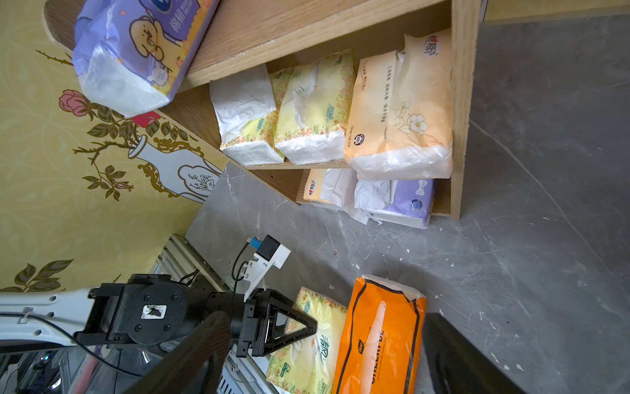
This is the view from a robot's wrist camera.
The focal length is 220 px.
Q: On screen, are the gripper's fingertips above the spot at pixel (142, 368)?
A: yes
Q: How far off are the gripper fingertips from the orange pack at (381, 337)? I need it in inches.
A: 8.6 inches
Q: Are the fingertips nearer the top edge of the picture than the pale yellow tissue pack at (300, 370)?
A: yes
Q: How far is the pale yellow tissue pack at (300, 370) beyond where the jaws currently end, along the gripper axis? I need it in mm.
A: 119 millimeters
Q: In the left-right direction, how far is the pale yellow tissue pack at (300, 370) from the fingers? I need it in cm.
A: 3.2 centimeters left
